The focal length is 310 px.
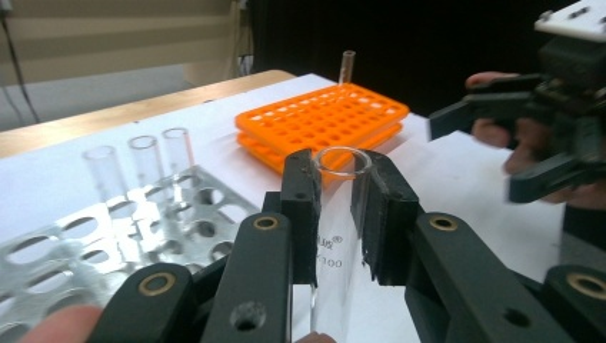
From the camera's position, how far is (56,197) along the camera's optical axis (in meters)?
0.29

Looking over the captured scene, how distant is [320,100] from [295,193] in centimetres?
38.1

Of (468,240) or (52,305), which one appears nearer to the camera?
(468,240)

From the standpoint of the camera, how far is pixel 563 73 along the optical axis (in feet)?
0.72

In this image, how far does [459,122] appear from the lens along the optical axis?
0.28 m

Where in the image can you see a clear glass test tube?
(338,220)

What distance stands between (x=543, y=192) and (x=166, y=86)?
219.7cm

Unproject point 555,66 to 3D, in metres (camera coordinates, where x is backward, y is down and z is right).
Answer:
(-0.220, -0.075, 0.181)

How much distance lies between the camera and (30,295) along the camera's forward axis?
0.14 metres

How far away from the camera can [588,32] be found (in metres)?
0.20

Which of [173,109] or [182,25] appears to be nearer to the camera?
[173,109]

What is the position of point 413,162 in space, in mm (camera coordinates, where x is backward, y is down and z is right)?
(-434, -13, 155)

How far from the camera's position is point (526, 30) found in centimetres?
85.4

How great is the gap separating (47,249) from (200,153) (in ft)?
0.75

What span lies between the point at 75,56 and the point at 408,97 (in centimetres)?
139.5

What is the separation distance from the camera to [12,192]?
0.945 ft

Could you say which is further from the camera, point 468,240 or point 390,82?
point 390,82

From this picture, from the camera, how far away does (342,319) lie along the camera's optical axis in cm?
10.1
